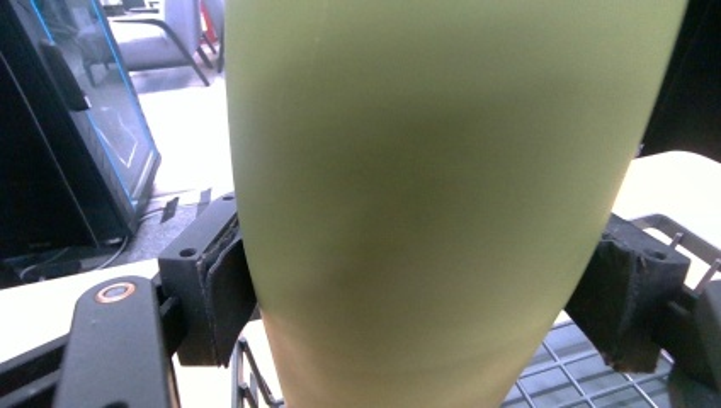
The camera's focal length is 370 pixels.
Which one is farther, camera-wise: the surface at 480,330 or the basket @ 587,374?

The basket @ 587,374.

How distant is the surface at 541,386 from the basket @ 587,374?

3.2 centimeters.

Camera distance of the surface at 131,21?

255.2 centimeters.

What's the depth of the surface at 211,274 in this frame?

7.3 centimeters.

